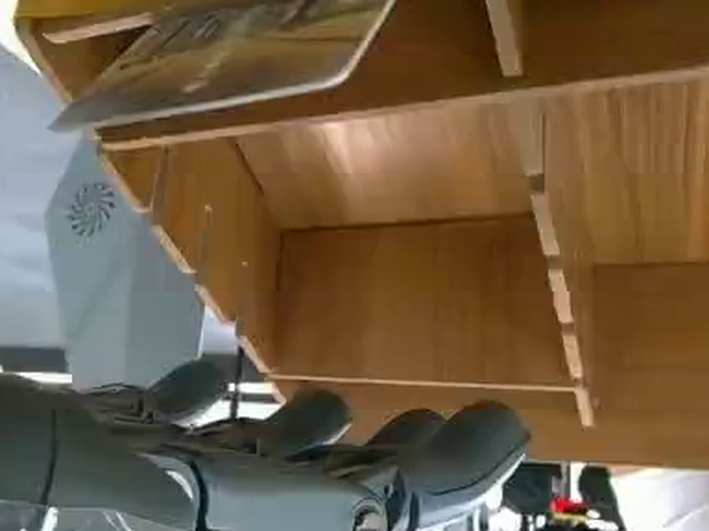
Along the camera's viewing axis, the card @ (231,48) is 135 mm out.
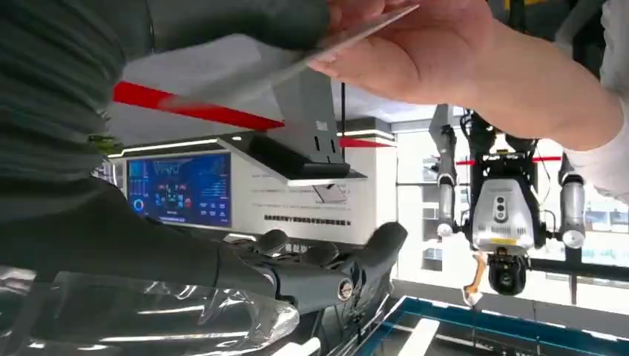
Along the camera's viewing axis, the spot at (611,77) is 724 mm out.
